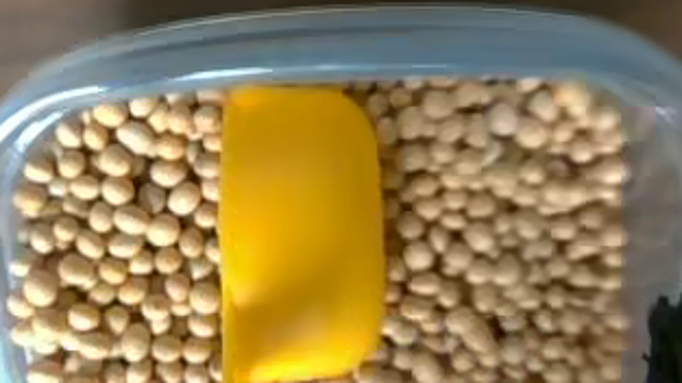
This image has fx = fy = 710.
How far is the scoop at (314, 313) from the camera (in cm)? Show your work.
Actual size ≈ 3.3 cm
Endpoints: (221, 312), (382, 315)
Apparent size = √((382 − 221)² + (315 − 312)²) = 161 px
Distance from the camera = focal length × actual size ÷ apparent size = 710 × 3.3 ÷ 161 = 14.6 cm
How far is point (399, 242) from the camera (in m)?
0.168
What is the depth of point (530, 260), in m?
0.168
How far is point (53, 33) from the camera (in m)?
0.206
